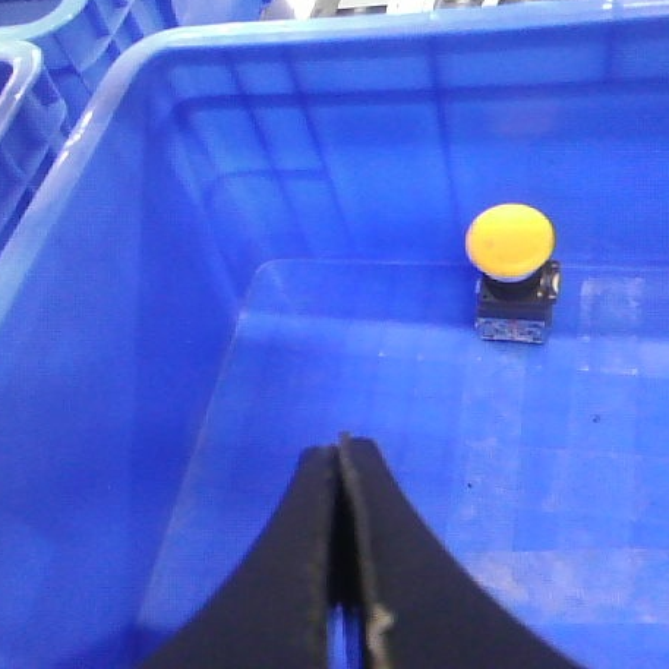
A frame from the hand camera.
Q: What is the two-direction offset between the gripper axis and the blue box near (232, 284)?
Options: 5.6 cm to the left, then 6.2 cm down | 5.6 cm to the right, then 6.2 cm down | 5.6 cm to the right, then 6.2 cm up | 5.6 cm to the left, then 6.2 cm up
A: 5.6 cm to the left, then 6.2 cm down
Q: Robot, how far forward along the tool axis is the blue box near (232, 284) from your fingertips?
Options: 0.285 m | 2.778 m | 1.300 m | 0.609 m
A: 0.285 m
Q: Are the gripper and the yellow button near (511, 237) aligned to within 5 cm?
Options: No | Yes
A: No
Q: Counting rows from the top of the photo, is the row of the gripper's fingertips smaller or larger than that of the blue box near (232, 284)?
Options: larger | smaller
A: larger
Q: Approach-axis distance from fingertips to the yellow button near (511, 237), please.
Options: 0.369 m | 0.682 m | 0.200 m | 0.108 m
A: 0.200 m
